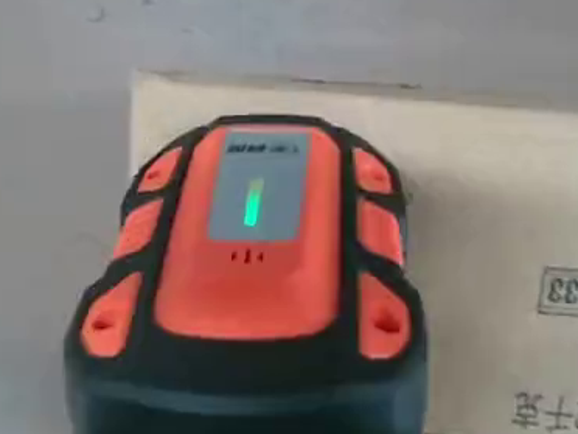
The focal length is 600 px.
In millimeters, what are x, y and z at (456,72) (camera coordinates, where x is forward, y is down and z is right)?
(395, -96, 111)

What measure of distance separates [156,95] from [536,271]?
0.423ft

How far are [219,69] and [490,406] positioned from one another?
0.288 metres

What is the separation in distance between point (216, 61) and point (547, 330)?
0.288 meters

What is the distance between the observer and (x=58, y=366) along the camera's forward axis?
457 millimetres

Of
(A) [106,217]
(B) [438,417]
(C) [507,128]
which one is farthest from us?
(A) [106,217]

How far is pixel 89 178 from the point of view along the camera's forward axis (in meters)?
0.427

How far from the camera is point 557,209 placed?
7.22 inches

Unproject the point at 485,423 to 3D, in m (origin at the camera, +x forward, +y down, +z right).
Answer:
(0.199, 0.069, 0.066)

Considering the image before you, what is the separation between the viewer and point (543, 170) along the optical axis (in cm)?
18.1

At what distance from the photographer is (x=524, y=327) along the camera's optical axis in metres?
0.192

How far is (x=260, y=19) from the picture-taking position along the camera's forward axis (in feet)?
1.306

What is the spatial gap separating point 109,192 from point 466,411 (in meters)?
0.306

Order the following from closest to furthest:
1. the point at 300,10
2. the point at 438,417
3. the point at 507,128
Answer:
the point at 507,128
the point at 438,417
the point at 300,10

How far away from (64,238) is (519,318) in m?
0.341

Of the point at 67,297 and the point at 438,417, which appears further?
the point at 67,297

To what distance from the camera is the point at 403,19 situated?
39.2 cm

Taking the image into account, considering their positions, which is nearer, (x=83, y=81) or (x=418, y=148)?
(x=418, y=148)

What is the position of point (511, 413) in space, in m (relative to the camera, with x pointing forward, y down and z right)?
(0.197, 0.065, 0.074)

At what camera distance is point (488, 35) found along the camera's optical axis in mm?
389

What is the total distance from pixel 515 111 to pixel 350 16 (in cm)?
24.0

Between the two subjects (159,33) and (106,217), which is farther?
(106,217)

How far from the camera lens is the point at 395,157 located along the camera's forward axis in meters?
0.181
